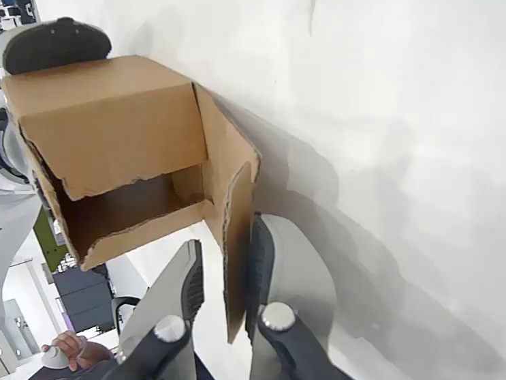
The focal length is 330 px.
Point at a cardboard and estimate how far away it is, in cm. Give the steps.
Location: (137, 156)
Edge pixels: (89, 268), (183, 76)
Apparent size = √((183 − 89)² + (268 − 76)²) = 214 px
Actual size ≈ 10.1 cm
Distance from the camera = focal length × actual size / apparent size = 330 × 10.1 / 214 = 15.6 cm
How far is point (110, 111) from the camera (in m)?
0.13
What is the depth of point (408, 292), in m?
0.09
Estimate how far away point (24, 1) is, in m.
4.11
